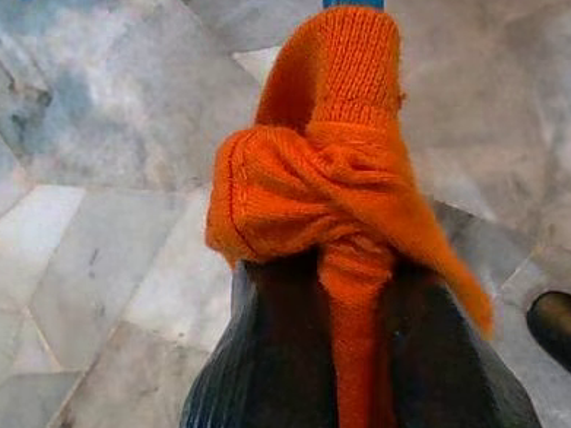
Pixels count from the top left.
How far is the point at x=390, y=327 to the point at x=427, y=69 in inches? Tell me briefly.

About 27.1 inches apart.

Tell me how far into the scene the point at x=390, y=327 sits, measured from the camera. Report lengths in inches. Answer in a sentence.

It's about 2.8 inches away.

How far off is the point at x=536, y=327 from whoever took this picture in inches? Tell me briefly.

Around 24.5 inches.

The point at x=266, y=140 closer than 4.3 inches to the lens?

Yes

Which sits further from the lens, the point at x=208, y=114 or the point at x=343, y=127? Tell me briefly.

Probably the point at x=208, y=114.

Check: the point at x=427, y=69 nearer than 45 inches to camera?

Yes

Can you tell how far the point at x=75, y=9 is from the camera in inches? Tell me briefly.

Looks like 31.2 inches.

